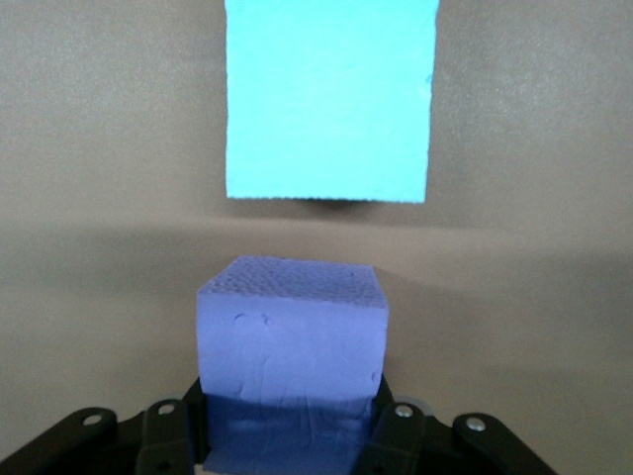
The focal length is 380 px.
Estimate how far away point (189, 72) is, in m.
0.162
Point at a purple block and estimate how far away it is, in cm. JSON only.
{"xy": [292, 332], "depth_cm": 11.2}
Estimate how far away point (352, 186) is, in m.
0.110
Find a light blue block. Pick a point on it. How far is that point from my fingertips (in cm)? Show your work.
Where the fingertips would meet: pixel (295, 386), depth ≈ 16.4 cm
Light blue block: pixel (330, 98), depth ≈ 10.6 cm
Forward = object depth − fingertip depth = 10.6 − 16.4 = -5.8 cm
Right of the fingertips ≈ 1.3 cm
Down from the fingertips ≈ -10.2 cm
Straight-line distance = √(forward² + right² + down²) = √((-5.8)² + 1.3² + (-10.2)²) = 11.8 cm
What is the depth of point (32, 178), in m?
0.176
